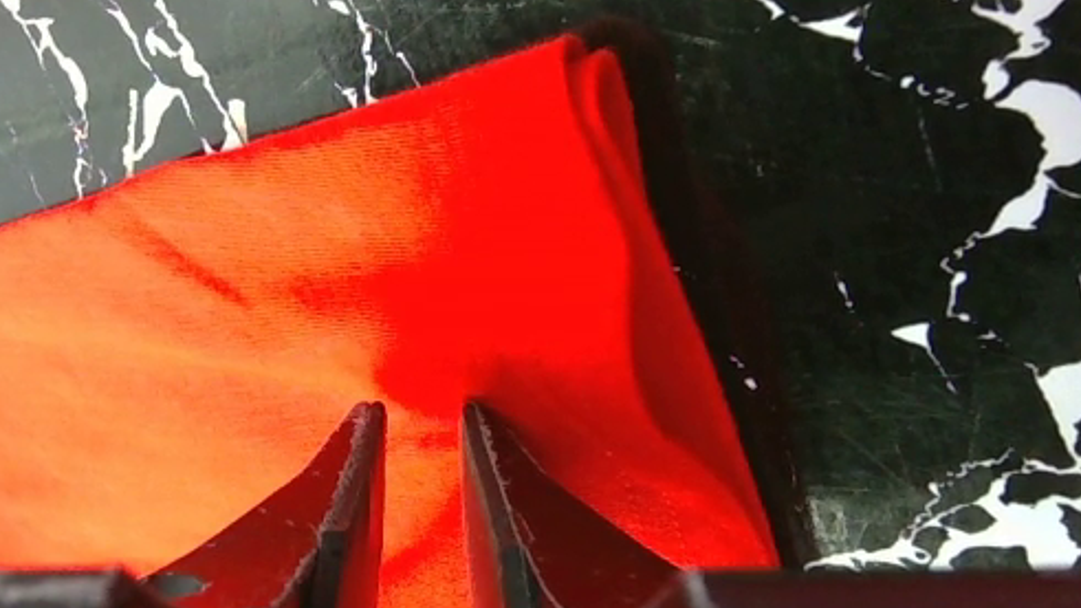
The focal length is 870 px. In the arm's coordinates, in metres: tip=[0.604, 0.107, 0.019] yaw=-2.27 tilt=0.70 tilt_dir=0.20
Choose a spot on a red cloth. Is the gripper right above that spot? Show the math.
Red cloth: at (78, 388)
Where the gripper would land: (428, 417)
Offset right in the image ≈ -0.110 m
Offset up in the image ≈ -0.032 m (measured parallel to the ground, though from here the point appears above the landing spot)
Image right, in the arm's axes = (cos(yaw), sin(yaw)) = (cos(-2.27), sin(-2.27)) = (-0.644, -0.765)
Image up, in the arm's axes = (-sin(yaw), cos(yaw)) = (0.765, -0.644)
Move = offset right · image right + offset up · image up = -0.110 · (-0.644, -0.765) + (-0.032) · (0.765, -0.644) = (0.046, 0.105) m
New position = tip + move = (0.604, 0.107) + (0.046, 0.105) = (0.650, 0.212) m
Distance to move = √(0.046² + 0.105²) = 0.115 m
Lined up (within 0.02 m)? 0.115 ≥ 0.02, so no
